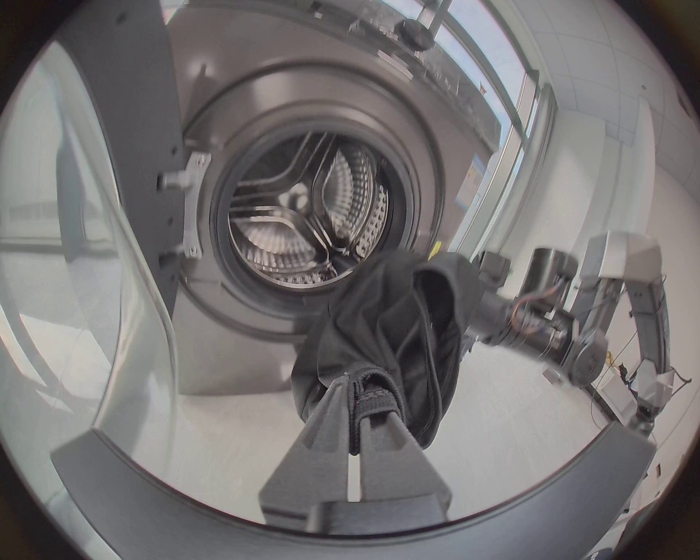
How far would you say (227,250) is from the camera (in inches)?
8.83

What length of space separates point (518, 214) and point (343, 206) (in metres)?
2.053

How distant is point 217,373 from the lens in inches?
12.72

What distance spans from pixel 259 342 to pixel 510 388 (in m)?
1.308

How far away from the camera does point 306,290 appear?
38.5cm

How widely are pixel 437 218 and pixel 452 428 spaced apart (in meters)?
0.697

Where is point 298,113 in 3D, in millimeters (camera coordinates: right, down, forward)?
(-59, -192, 171)

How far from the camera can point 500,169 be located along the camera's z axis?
1.401m

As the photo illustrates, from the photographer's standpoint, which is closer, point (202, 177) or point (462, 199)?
point (202, 177)

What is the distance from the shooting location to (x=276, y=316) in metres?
0.315

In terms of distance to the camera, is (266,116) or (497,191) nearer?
(266,116)

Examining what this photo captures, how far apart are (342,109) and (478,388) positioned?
1114 mm

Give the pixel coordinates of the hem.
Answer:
[367,391]

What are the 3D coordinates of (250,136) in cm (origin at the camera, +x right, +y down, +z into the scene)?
(-11.1, -16.0, 16.5)

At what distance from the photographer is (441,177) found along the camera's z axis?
0.967 feet

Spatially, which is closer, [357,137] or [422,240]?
[357,137]

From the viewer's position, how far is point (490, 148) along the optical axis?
286 millimetres

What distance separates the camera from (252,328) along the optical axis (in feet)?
1.000
